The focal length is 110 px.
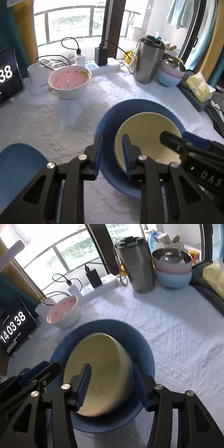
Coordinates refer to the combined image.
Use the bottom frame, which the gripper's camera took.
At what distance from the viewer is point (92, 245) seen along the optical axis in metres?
1.332

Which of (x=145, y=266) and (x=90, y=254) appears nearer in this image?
(x=145, y=266)

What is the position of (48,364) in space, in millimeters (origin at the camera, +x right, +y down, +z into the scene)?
(-101, 45, 147)

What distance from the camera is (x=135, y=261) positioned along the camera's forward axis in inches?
8.52

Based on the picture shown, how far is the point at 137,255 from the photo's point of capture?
0.663 feet

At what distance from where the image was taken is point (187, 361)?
16.2cm

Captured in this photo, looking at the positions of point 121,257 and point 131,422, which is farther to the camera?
point 121,257

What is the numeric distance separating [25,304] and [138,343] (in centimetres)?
48.2

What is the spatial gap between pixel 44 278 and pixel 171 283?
2015mm

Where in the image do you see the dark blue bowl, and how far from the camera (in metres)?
[131, 334], 0.144 metres

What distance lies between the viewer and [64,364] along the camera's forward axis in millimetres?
172

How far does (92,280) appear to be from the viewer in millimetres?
339

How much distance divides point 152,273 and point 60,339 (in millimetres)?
326

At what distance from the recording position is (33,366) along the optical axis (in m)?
0.281

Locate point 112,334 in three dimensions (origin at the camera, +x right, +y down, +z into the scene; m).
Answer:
(0.002, -0.002, 0.168)

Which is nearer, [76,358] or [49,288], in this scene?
[76,358]

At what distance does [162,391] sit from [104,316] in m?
0.255

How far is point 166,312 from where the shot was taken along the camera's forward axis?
0.773ft
